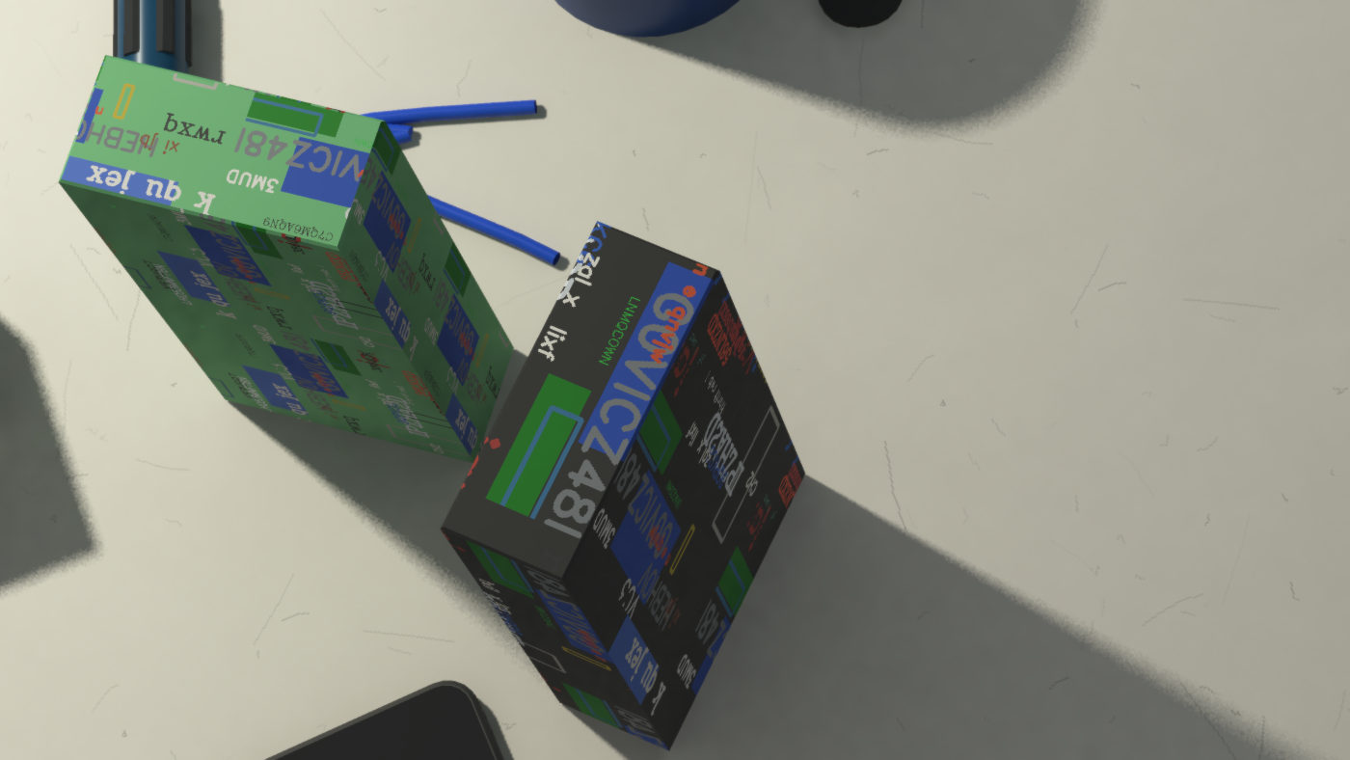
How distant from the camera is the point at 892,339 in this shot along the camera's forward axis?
4.404ft

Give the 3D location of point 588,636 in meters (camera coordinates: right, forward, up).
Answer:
(-0.023, 1.204, -0.068)

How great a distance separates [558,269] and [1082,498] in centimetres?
17.5

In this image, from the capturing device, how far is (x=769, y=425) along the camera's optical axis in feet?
4.18

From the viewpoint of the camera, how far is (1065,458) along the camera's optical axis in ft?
4.34

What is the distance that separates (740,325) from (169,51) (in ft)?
0.86

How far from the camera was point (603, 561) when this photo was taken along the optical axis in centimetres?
117.8

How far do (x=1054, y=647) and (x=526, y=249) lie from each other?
20.3 cm

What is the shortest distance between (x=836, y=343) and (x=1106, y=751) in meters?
0.15

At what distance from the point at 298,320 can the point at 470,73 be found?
159mm

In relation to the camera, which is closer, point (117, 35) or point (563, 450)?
point (563, 450)

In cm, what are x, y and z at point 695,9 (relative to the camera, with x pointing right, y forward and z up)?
(0.6, 137.5, 11.3)

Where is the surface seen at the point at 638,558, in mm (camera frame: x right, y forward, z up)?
(-10, 1207, -48)

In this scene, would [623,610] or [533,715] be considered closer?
[623,610]

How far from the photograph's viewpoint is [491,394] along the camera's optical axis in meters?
1.35

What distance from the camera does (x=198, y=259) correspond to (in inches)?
48.56

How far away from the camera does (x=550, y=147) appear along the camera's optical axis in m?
1.38

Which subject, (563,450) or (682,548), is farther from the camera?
(682,548)

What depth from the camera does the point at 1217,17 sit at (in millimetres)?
1360

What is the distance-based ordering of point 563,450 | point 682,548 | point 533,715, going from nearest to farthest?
point 563,450 → point 682,548 → point 533,715

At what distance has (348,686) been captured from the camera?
4.375 ft

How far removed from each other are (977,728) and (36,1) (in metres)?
0.38

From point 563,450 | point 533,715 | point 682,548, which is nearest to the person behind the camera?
point 563,450
